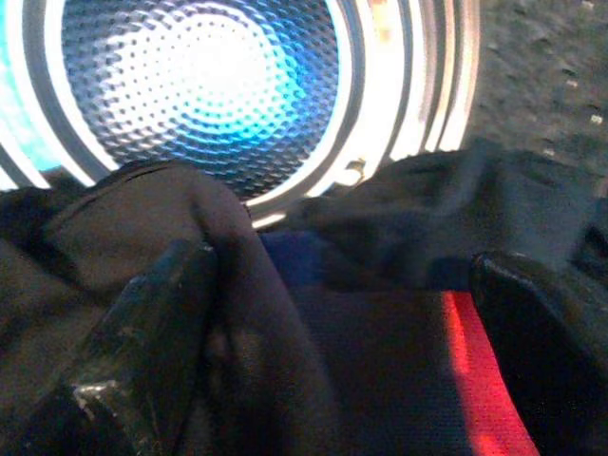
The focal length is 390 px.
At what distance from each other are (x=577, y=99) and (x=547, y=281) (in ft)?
1.201

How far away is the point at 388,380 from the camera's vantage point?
10.1 cm

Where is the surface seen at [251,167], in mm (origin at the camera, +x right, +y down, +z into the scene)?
(-71, -75, 490)

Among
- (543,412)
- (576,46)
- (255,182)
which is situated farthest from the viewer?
(255,182)

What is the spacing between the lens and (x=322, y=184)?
0.504m

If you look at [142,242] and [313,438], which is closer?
[313,438]

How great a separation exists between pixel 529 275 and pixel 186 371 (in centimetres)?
6.9

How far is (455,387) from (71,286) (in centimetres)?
10.5

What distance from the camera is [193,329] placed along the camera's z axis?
0.080 metres

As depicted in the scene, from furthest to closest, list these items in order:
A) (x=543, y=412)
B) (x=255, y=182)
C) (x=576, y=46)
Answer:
1. (x=255, y=182)
2. (x=576, y=46)
3. (x=543, y=412)

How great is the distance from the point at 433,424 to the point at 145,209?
0.096 m

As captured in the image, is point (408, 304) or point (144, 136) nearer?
point (408, 304)

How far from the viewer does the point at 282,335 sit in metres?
0.090

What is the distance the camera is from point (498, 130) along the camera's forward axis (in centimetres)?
41.5

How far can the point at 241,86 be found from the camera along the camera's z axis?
0.465 meters

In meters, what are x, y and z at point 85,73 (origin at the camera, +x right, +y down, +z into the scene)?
(-0.237, -0.164, 0.411)

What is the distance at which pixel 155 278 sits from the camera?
0.073 m

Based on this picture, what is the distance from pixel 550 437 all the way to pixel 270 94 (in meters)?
0.462

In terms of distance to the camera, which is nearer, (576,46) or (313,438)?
(313,438)

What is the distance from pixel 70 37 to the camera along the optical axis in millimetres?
395

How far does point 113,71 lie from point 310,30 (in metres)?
0.229

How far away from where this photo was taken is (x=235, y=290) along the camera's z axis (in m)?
0.095

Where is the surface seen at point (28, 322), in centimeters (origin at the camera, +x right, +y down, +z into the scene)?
(-6.7, 2.3, 9.3)
